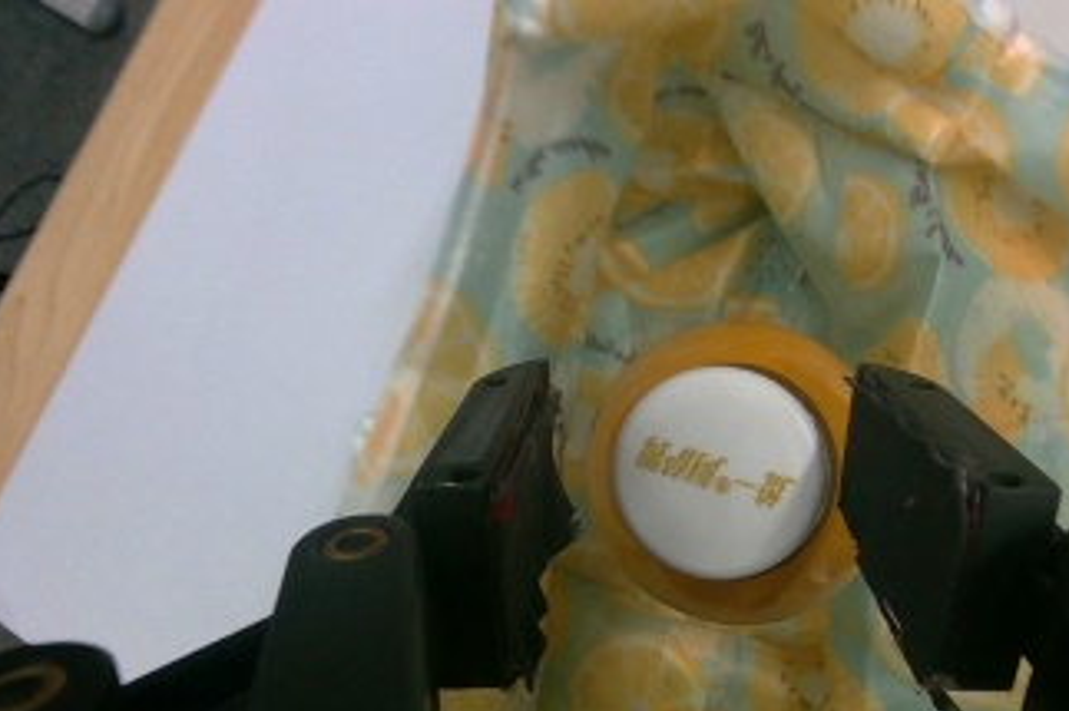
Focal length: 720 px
[INFO] camera-to-white cap at (719, 467) distance: 10 cm.
[INFO] the white cap at (719, 467) breadth: 3 cm.
[INFO] the citrus-print cloth at (842, 170) z distance from camera: 19 cm.
